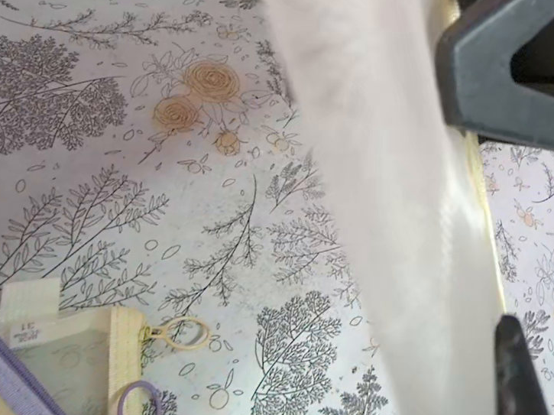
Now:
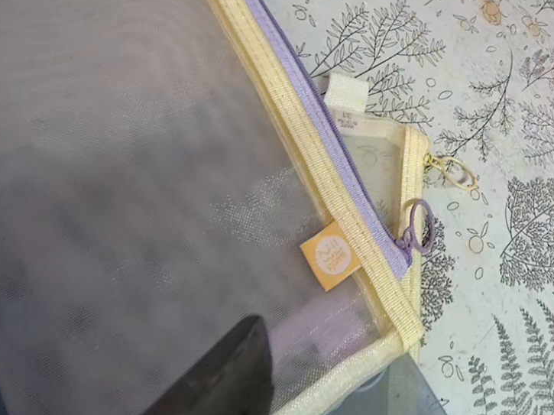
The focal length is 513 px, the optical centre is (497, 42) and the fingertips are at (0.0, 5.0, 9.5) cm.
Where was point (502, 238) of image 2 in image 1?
[252, 379]
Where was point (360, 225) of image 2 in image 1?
out of view
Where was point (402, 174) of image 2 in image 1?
[109, 363]
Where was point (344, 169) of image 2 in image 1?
[18, 394]
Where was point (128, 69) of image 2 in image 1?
out of view
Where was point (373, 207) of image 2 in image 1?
out of view
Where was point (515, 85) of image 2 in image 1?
[261, 210]
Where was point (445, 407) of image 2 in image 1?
out of view
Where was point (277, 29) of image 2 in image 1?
out of view
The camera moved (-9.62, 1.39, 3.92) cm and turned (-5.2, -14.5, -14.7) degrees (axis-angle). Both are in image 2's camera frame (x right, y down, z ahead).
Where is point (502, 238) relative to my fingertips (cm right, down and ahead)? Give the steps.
Match in image 1: (252, 379)
Lens distortion: small
Without the rotation = (252, 379) rotated by (5.2, 14.5, 14.7) degrees = (344, 242)
Disparity in x = 344 - 502 = -158 px
Pixels from centre = 344 - 497 = -153 px
Depth = (focal length * move right - pixels from centre * move ahead) / disparity = (513 * (-9.62) - (-153) * 3.92) / (-158) = (-4935.06 - (-599.76)) / (-158) = -4335.3 / (-158) = 27.4 cm
Right of the camera ≈ 0.3 cm
Down from the camera ≈ 9.8 cm
Offset = (right, down, depth) - fingertips = (0.3, 9.8, 27.4) - (0.0, 5.0, 9.5) = (0.3, 4.8, 17.9) cm
Between the fingers? no
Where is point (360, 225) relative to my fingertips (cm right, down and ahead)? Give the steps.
Match in image 1: out of view, so can't triangulate
Depth ≈ 23.0 cm
Right of the camera ≈ -6.1 cm
Down from the camera ≈ 7.6 cm
Offset = (right, down, depth) - fingertips = (-6.1, 7.6, 23.0) - (0.0, 5.0, 9.5) = (-6.1, 2.6, 13.5) cm
Between the fingers? no
